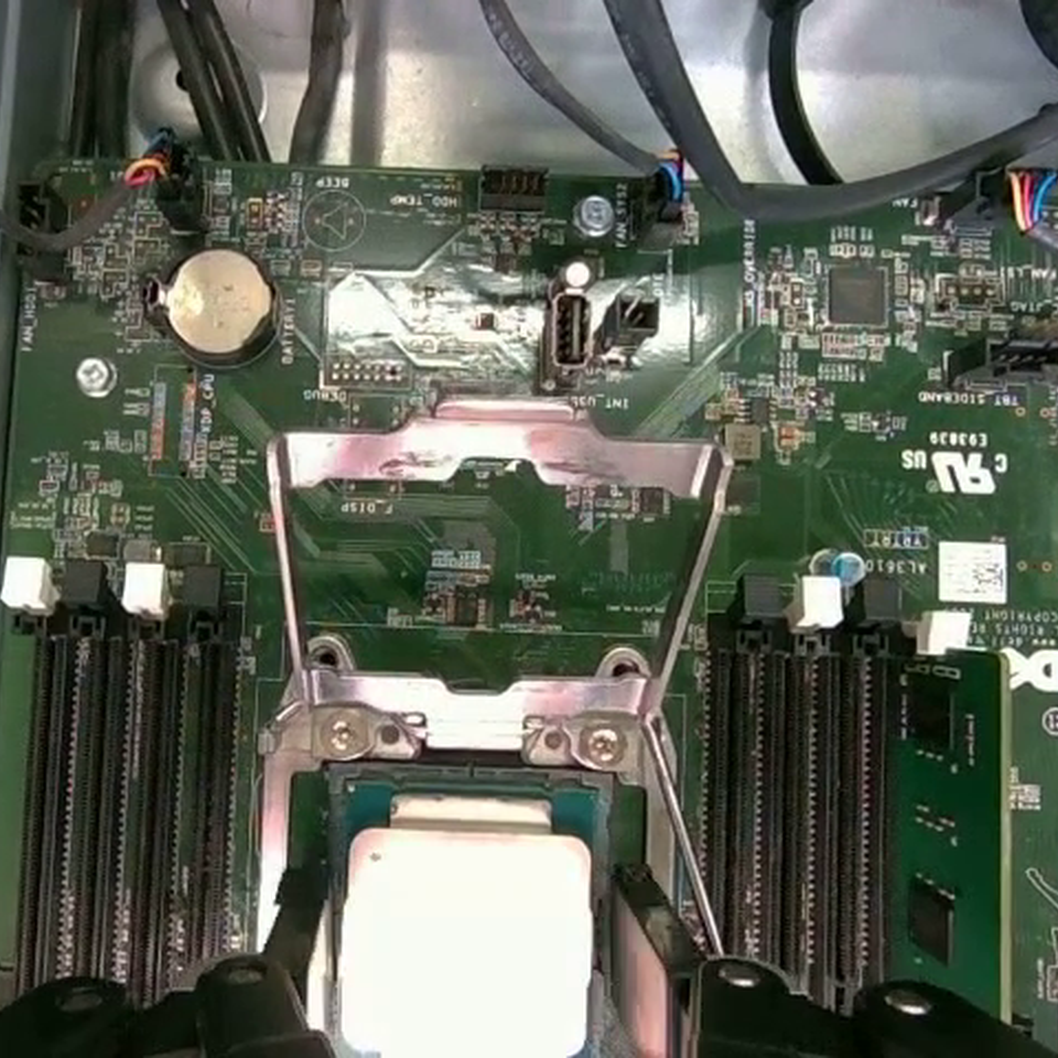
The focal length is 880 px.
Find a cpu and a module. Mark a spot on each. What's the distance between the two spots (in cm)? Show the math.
Cpu: at (459, 937), depth: about 14.6 cm
Module: at (944, 818), depth: about 14.2 cm
Gap in the image plane: about 8.2 cm
Depth gap = 14.6 - 14.2 = 0.4 cm
Total distance = sqrt(gap in the image plane^2 + depth gap^2) = sqrt(8.2^2 + 0.4^2) = 8.2 cm
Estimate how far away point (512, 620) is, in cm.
16.4
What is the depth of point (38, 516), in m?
0.17
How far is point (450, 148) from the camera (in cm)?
18.4
